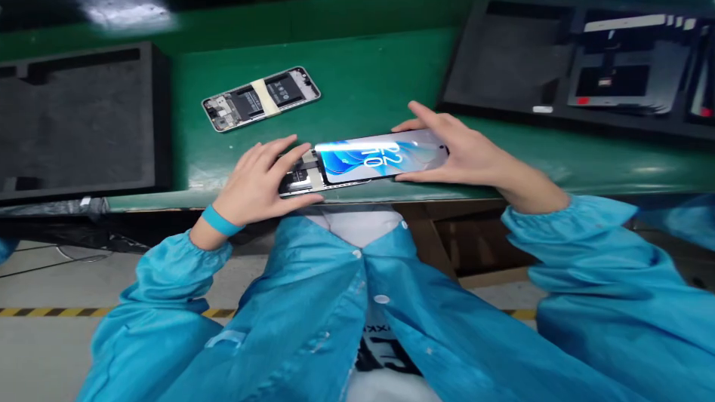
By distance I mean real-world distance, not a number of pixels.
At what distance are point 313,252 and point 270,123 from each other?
1.044ft

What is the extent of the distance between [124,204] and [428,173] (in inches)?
17.35

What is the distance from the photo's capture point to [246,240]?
95.4 centimetres

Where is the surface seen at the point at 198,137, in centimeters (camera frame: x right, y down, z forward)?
(-23.6, -12.6, 29.9)

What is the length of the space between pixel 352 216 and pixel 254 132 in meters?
0.26

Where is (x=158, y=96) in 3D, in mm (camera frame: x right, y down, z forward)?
(-282, -199, 259)

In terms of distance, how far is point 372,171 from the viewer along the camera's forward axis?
0.32m

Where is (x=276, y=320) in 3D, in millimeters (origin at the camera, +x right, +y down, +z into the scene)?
(-91, 176, 273)

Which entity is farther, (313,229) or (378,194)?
(313,229)

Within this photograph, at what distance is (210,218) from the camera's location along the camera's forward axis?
0.26 metres

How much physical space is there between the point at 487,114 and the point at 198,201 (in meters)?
0.43

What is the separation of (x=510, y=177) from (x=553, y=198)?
0.05 m

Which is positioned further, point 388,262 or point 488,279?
point 488,279

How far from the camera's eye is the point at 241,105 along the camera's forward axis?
29.6 cm

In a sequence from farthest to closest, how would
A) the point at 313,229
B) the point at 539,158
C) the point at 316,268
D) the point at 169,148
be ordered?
the point at 313,229 → the point at 316,268 → the point at 539,158 → the point at 169,148

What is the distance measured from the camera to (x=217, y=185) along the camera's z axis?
0.993ft

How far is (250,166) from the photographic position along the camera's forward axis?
0.26 m

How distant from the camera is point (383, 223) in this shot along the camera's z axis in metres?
0.47

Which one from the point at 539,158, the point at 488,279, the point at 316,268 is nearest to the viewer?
the point at 539,158

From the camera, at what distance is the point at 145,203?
0.971ft

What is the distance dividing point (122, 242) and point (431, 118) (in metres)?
0.80

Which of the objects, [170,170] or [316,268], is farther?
[316,268]

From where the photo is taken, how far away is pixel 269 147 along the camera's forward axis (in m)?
0.27
